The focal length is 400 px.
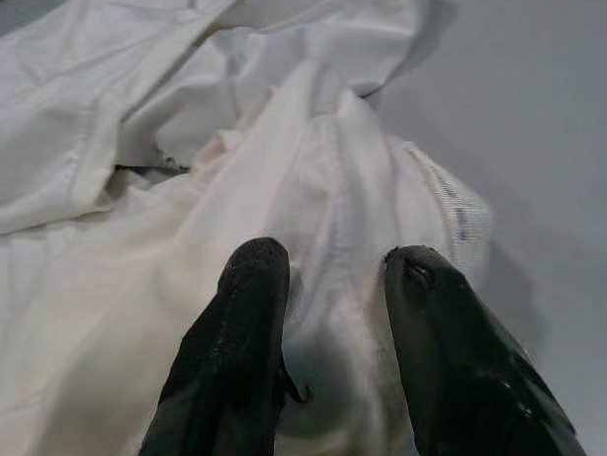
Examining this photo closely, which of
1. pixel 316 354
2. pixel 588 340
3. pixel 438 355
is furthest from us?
pixel 588 340

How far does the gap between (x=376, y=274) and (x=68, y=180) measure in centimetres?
16.8

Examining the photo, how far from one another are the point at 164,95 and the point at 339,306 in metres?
0.147

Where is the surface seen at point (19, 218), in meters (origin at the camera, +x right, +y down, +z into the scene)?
(-0.149, -0.005, 0.209)

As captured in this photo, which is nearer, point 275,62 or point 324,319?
point 324,319

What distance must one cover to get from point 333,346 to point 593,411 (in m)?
0.079

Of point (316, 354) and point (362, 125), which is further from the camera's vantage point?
point (362, 125)

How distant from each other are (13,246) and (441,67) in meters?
0.245

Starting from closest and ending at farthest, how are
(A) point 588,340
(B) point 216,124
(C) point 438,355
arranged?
(C) point 438,355, (A) point 588,340, (B) point 216,124

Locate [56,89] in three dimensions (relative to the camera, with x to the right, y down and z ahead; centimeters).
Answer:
(-13.0, -7.3, 21.1)

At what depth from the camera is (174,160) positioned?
200mm

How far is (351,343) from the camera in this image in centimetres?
9.8

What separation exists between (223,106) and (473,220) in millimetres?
126

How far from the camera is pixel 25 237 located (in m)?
0.213

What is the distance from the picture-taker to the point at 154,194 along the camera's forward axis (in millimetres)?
189

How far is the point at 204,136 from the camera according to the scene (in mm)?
198

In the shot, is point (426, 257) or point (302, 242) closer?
point (426, 257)

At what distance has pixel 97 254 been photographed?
173mm

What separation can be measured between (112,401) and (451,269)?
83 mm

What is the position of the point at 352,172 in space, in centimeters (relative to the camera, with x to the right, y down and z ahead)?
(1.5, -1.6, 12.1)

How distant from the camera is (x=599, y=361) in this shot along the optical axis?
118 mm

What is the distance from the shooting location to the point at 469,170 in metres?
0.167

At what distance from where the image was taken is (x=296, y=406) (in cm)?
9.5
